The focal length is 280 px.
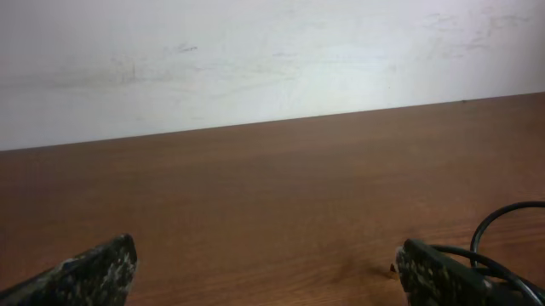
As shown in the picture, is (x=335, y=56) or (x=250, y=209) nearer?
(x=250, y=209)

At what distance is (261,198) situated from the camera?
0.396 m

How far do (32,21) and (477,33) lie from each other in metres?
0.903

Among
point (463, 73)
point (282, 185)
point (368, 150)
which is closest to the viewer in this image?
point (282, 185)

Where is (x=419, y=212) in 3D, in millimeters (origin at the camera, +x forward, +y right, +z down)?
(357, 190, 76)

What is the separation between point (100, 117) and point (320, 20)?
0.499 m

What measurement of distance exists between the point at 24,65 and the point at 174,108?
0.898 feet

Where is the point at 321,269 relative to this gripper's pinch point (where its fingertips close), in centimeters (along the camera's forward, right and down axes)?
(19.2, 5.1, 8.8)

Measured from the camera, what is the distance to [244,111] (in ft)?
2.043

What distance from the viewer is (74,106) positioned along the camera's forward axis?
556 millimetres

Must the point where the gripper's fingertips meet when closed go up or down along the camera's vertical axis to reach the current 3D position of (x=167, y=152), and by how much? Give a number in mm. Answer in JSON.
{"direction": "up", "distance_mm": 36}

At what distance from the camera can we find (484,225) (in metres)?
0.327

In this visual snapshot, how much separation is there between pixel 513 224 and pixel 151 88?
0.628m

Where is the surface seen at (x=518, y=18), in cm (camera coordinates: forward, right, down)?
(62.8, 56.1, -31.1)

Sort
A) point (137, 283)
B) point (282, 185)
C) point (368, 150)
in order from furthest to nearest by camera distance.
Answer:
point (368, 150)
point (282, 185)
point (137, 283)

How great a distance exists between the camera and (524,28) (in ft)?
2.106

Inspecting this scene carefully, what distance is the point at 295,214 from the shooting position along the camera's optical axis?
36.4 centimetres

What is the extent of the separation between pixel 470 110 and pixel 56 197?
84.4 centimetres

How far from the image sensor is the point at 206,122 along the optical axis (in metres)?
0.619

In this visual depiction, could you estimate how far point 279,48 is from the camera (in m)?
0.572

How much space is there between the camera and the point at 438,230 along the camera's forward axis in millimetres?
328

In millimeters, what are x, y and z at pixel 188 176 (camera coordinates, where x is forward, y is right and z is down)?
(453, -138, 37)

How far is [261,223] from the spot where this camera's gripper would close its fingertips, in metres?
0.262

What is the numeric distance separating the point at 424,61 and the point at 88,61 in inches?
28.19

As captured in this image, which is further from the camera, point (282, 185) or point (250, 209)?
point (282, 185)

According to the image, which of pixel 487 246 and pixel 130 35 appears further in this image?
pixel 130 35

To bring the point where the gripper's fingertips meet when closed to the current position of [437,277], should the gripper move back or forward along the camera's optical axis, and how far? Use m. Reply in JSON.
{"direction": "back", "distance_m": 0.019}
